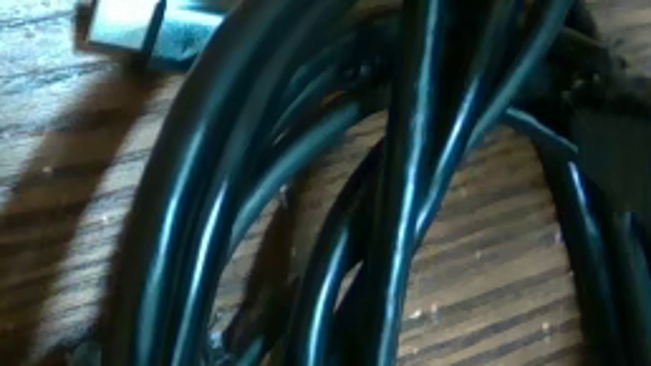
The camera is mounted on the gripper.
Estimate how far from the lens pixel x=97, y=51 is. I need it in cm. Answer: roughly 9.6 cm
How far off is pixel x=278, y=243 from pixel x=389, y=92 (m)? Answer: roughly 0.024 m
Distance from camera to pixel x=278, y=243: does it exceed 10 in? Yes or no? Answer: no
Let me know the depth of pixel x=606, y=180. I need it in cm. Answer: roughly 11.7 cm
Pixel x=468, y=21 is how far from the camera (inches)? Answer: roughly 4.4 in
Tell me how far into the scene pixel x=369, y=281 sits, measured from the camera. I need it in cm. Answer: roughly 10.1 cm
